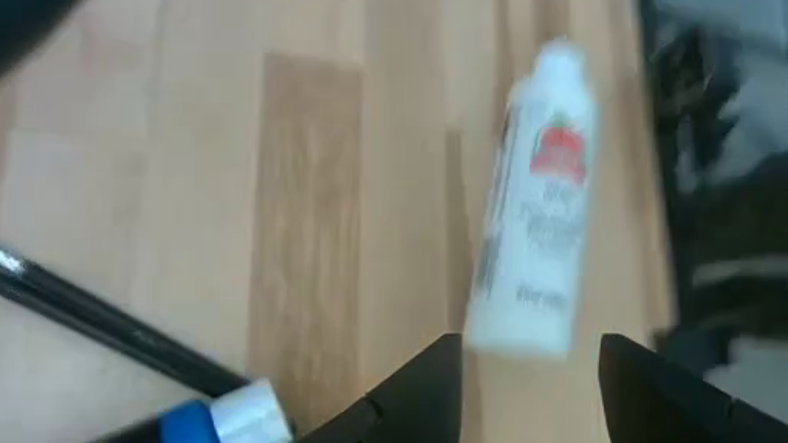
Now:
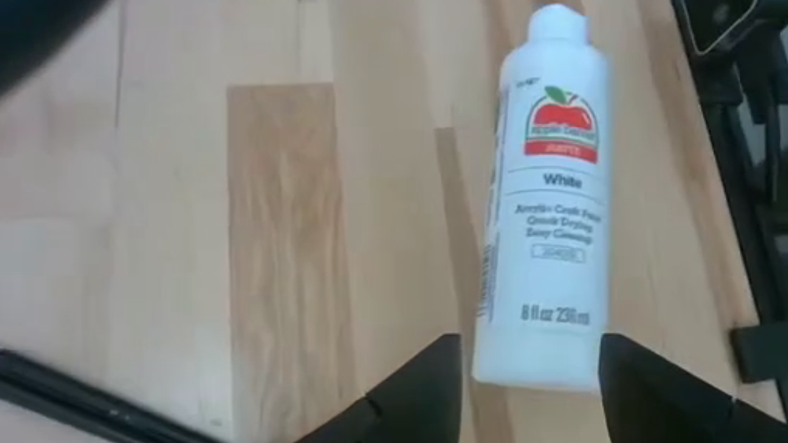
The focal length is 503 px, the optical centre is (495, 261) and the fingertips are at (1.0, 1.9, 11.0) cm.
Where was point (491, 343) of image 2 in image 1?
[489, 316]
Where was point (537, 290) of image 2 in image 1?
[530, 279]
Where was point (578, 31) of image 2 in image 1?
[577, 74]
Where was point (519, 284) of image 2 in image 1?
[516, 273]
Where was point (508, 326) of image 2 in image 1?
[505, 304]
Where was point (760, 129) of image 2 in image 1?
[696, 177]
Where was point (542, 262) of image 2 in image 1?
[536, 257]
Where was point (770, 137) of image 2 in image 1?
[703, 185]
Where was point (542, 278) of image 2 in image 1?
[535, 270]
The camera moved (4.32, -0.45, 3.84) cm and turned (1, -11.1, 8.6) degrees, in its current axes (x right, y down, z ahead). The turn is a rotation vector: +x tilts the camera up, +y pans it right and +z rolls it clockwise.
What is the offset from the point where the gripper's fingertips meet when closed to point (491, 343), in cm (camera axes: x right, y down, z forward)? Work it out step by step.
In image 1: (489, 316)
Lens distortion: small
Corrected for the turn = (489, 316) rotated by (-1, 11.1, -8.6) degrees = (596, 319)
Parallax in x = 596 - 491 = 105 px
Pixels from centre = 596 - 495 = 101 px
Depth = (focal length × move right - pixels from centre × move ahead) / parallax = (503 × 4.32 - 101 × 3.84) / 105 = (2172.96 - 387.84) / 105 = 1785.12 / 105 = 17.0 cm
Right of the camera = (x - centre x) × depth / focal length = (491 - 495) × 17.0 / 503 = -0.1 cm
Down from the camera = (y - centre y) × depth / focal length = (343 - 261) × 17.0 / 503 = 2.8 cm
From the fingertips = (right, down, depth) - fingertips = (-0.1, 2.8, 17.0) - (1.0, 1.9, 11.0) = (-1.1, 0.9, 6.0) cm
If I closed now, would that point be between the fingertips? no
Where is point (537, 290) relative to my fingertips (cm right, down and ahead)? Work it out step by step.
In image 1: (530, 279)
Lens distortion: small
Corrected for the turn = (530, 279) rotated by (-1, 11.1, -8.6) degrees = (633, 275)
Parallax in x = 633 - 537 = 96 px
Pixels from centre = 633 - 495 = 138 px
Depth = (focal length × move right - pixels from centre × move ahead) / parallax = (503 × 4.32 - 138 × 3.84) / 96 = (2172.96 - 529.92) / 96 = 1643.04 / 96 = 17.1 cm
Right of the camera = (x - centre x) × depth / focal length = (537 - 495) × 17.1 / 503 = 1.4 cm
Down from the camera = (y - centre y) × depth / focal length = (290 - 261) × 17.1 / 503 = 1.0 cm
From the fingertips = (right, down, depth) - fingertips = (1.4, 1.0, 17.1) - (1.0, 1.9, 11.0) = (0.4, -0.9, 6.1) cm
If I closed now, would that point be between the fingertips? no
